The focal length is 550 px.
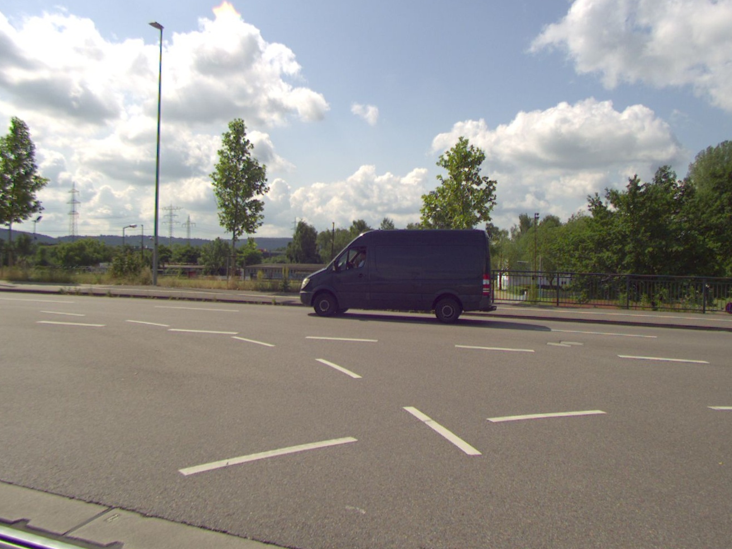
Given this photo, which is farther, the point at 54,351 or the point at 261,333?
the point at 261,333

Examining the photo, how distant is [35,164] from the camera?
29.0 m

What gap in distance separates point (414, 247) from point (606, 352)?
6642 mm

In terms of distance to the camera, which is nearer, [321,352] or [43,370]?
[43,370]

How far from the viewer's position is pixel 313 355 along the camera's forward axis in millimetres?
8971

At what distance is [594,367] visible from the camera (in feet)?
29.0

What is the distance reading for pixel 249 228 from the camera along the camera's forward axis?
27320mm

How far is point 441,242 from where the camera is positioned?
52.2 ft

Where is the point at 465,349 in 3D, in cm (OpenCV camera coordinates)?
(181, 133, 1028)

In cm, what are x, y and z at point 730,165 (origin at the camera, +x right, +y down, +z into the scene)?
(2856, -824, 4451)

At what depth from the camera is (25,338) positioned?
9.57m

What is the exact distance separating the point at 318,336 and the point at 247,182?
1597 cm

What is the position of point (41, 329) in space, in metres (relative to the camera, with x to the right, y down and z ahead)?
(-6.53, 1.06, 10.89)

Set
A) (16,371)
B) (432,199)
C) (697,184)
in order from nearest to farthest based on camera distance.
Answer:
(16,371) < (432,199) < (697,184)

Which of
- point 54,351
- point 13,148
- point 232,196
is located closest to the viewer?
point 54,351

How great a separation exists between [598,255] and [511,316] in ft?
104

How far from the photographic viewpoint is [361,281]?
16.3 meters

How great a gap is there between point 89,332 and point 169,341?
207 centimetres

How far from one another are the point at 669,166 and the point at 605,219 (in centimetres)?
725

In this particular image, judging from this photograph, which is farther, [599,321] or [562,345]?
[599,321]

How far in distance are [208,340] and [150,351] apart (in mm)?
1541

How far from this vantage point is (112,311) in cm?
1551

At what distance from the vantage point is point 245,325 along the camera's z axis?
13072mm
